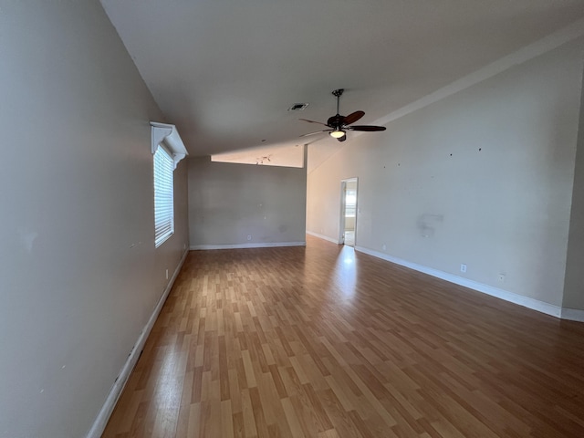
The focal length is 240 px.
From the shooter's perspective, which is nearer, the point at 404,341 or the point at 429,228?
the point at 404,341

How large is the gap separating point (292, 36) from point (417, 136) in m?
3.87

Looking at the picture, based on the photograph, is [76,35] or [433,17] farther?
[433,17]

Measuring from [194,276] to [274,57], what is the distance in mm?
3608

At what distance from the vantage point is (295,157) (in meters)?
7.69

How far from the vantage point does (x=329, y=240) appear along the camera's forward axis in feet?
27.7

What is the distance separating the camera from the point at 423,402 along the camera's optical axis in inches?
64.2

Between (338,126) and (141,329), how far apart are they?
11.5 feet

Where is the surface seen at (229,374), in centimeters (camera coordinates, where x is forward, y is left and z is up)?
(186, 48, -119)

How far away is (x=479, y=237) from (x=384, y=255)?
87.3 inches

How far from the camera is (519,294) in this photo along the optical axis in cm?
332

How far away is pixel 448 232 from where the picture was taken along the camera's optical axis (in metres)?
4.29

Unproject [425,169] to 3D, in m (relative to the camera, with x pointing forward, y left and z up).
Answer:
(4.73, -2.60, 0.97)

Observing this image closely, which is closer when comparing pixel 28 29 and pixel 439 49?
pixel 28 29

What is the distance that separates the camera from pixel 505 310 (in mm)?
3127

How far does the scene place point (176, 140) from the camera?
9.93 ft

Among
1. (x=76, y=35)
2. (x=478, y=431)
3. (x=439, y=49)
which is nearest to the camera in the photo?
(x=76, y=35)

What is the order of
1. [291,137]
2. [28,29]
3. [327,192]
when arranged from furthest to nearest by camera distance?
[327,192]
[291,137]
[28,29]

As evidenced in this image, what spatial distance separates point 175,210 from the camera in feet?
14.3

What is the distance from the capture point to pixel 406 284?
410cm

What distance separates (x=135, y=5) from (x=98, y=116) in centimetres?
70

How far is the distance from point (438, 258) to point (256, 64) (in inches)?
170

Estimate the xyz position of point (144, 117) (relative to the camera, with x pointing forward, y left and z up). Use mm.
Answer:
(2297, 1391, 960)
